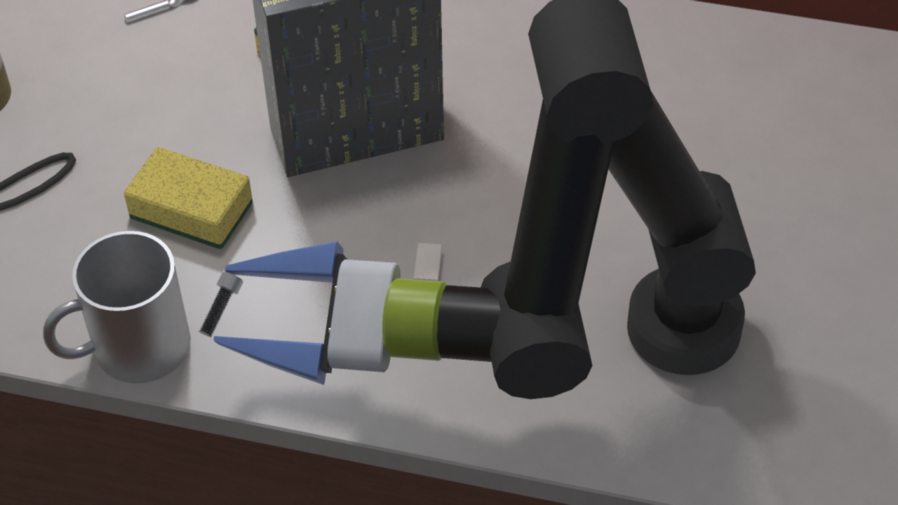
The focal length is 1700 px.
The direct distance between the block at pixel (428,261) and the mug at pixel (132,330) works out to 0.9 ft.
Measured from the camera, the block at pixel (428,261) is 4.9 ft away.
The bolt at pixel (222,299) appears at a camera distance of 4.4 ft.
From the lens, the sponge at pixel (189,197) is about 5.0 ft away.
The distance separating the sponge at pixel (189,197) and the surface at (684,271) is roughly 1.5 ft.
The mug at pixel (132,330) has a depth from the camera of 4.5 ft.
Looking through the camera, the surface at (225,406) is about 4.7 ft away.
